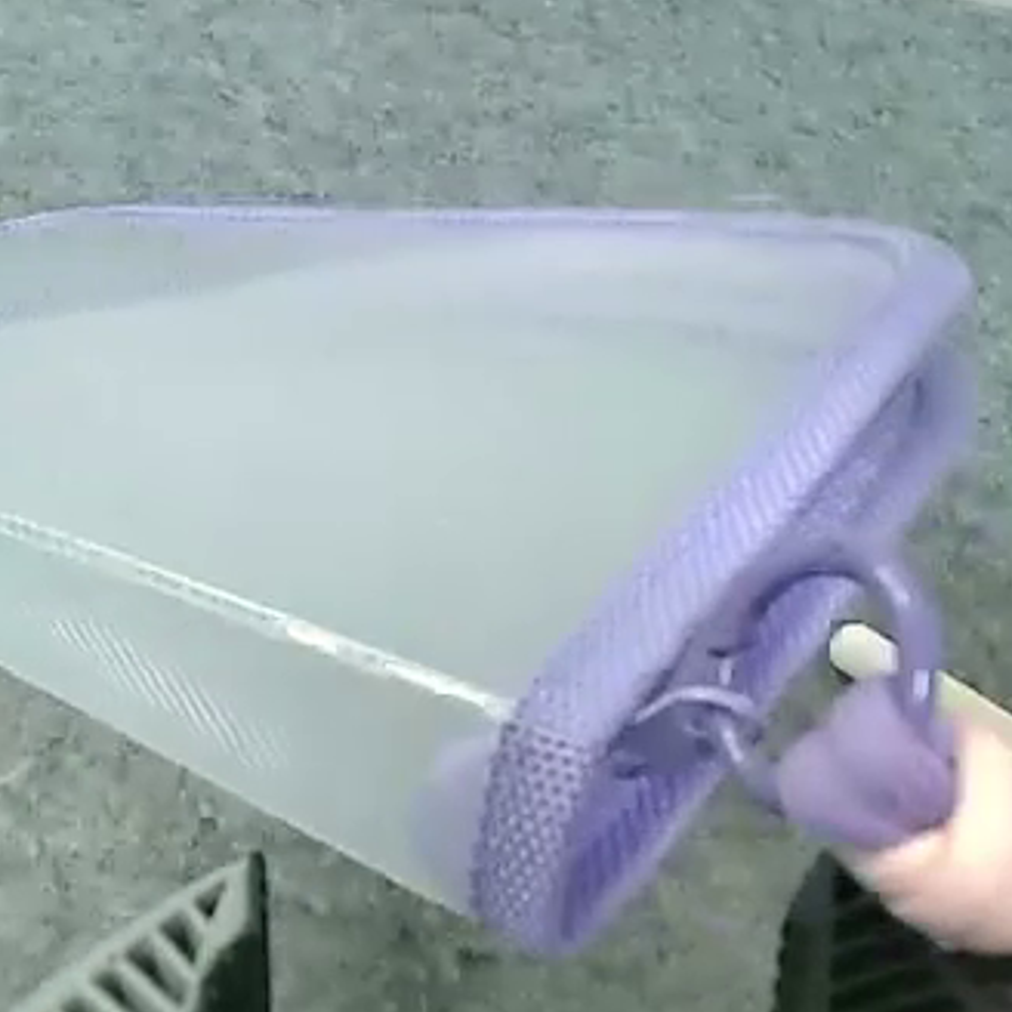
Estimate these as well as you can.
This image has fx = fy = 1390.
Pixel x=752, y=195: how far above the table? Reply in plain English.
Its height is 0.0 centimetres.

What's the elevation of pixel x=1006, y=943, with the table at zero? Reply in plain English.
It's 15.2 centimetres up.

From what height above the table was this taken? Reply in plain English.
The camera is at 25.3 centimetres.

